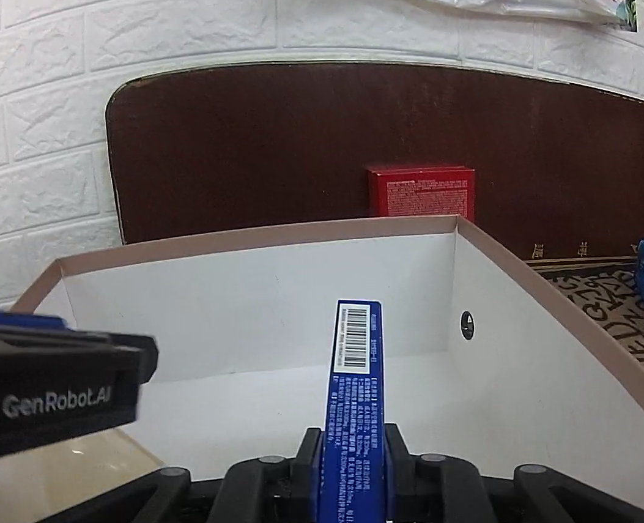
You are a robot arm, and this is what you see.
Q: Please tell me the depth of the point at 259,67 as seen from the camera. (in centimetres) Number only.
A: 37.6
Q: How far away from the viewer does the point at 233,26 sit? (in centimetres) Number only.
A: 37.4
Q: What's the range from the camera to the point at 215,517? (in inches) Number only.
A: 2.6
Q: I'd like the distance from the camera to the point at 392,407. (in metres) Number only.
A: 0.275
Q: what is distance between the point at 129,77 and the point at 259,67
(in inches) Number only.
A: 4.7
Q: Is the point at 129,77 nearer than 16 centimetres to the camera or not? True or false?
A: False.
